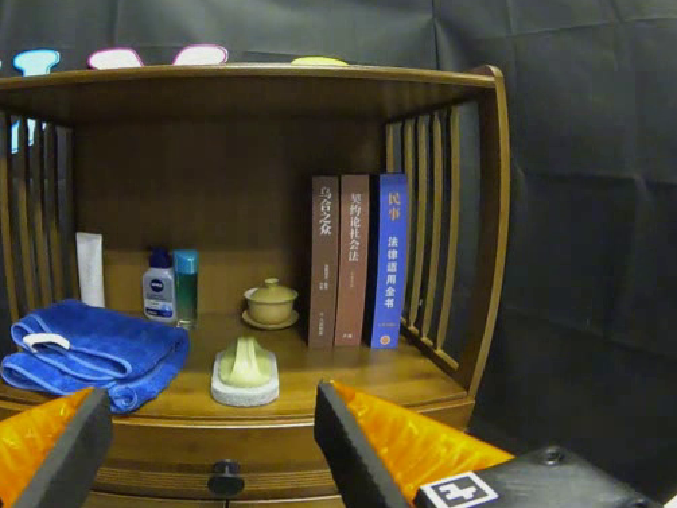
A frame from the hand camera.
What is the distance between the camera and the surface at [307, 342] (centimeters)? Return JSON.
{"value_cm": 63}
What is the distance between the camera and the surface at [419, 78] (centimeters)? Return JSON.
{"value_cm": 39}
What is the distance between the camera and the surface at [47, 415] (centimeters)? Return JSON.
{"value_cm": 10}
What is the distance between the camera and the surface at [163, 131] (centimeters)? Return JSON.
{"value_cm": 65}
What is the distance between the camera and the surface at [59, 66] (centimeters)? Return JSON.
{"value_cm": 82}
